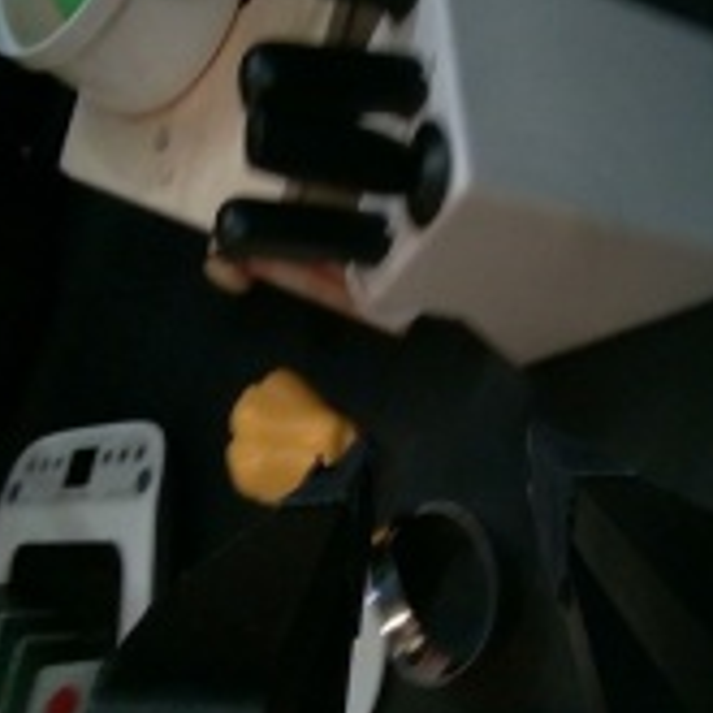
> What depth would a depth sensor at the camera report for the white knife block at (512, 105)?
208 millimetres, roughly.
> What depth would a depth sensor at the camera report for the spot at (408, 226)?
216 millimetres, roughly.
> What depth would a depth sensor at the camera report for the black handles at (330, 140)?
186 millimetres, roughly.
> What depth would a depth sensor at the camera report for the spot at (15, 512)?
478 millimetres, roughly.
